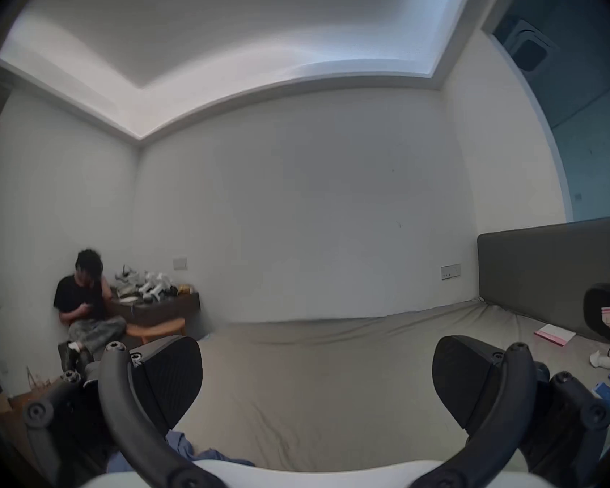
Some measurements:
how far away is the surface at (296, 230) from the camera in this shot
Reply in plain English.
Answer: The distance from the camera to the surface at (296, 230) is 4.8 ft.
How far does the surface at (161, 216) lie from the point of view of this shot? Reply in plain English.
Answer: The surface at (161, 216) sits 5.5 ft from the camera.
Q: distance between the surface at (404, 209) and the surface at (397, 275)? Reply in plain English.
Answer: Between the surface at (404, 209) and the surface at (397, 275), the distance is 1.5 ft.
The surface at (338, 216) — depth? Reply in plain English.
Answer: Measured from the camera, the surface at (338, 216) is 4.6 ft away.
